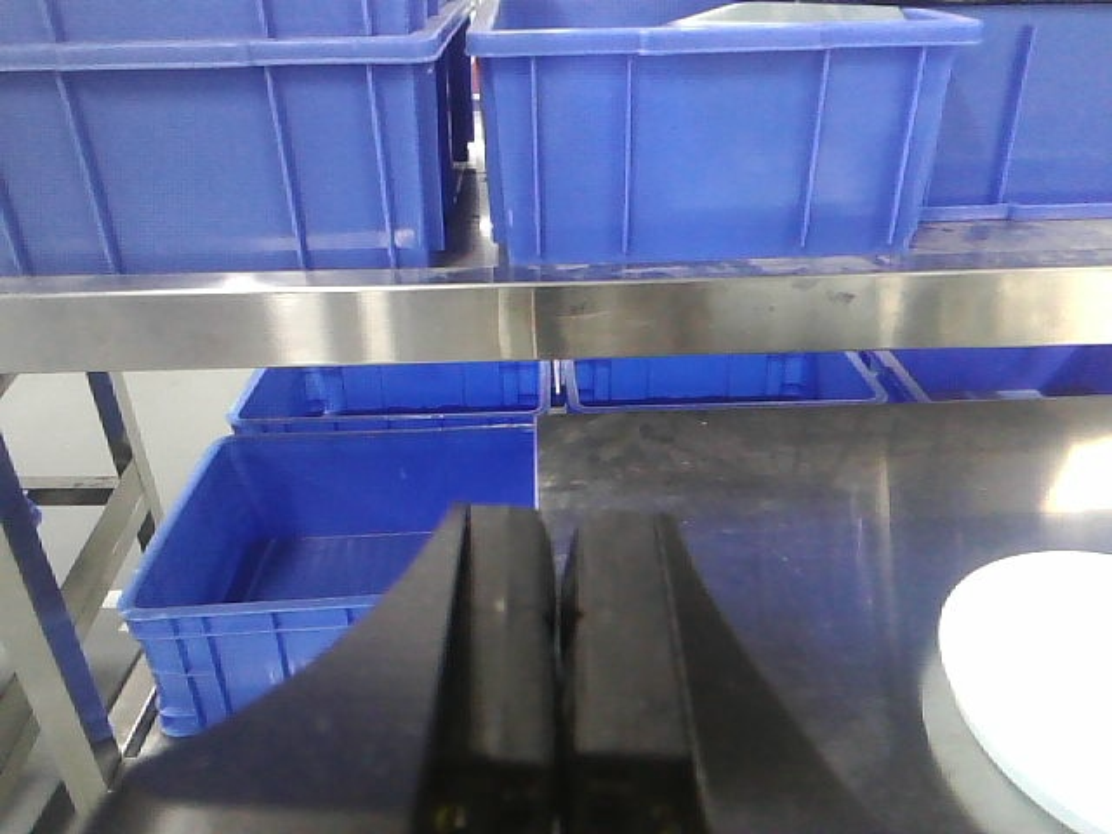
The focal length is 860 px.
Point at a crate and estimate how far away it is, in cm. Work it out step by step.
Position in the image: (735, 139)
Edges: (485, 132), (935, 132)
Size in pixels = 935 − 485 = 450 px
Physical size ≈ 31.9 cm
Depth = focal length × physical size ÷ size in pixels = 860 × 31.9 ÷ 450 = 61.0 cm
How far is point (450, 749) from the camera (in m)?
0.074
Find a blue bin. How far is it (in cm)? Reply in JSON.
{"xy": [442, 395], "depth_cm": 143.0}
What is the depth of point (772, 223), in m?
0.640
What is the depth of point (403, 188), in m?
0.613
